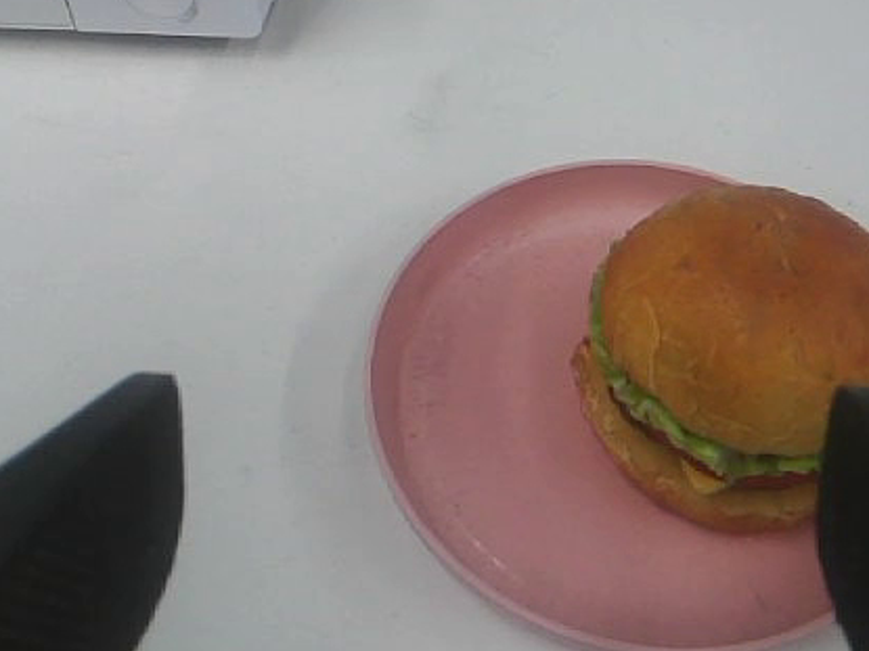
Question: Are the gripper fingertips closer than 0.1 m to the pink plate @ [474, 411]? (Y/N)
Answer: N

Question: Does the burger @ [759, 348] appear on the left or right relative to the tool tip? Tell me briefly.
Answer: Going by the photo, right.

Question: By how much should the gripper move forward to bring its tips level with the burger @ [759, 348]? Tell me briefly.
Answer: Around 0.169 m forward.

